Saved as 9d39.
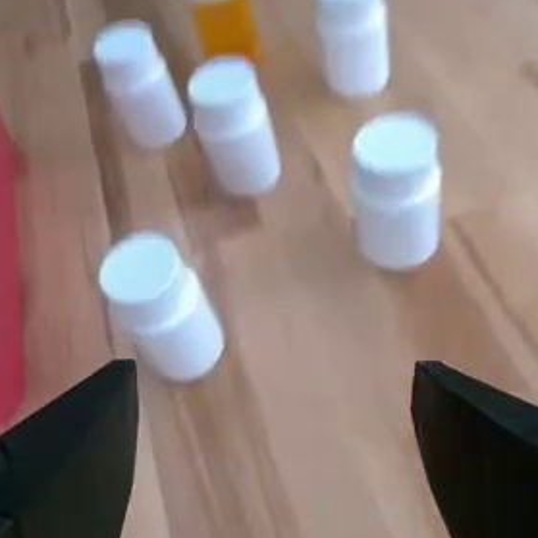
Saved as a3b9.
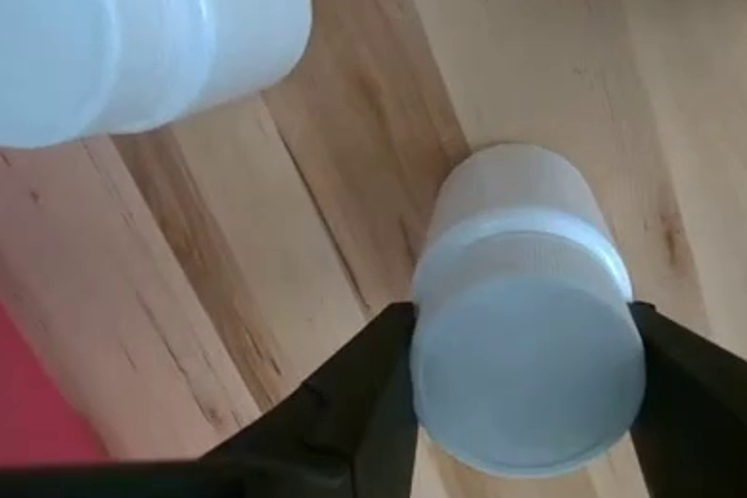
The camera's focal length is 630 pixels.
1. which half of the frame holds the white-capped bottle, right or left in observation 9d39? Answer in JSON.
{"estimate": "left"}
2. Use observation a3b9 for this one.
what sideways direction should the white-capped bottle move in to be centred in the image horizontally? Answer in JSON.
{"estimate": "left"}
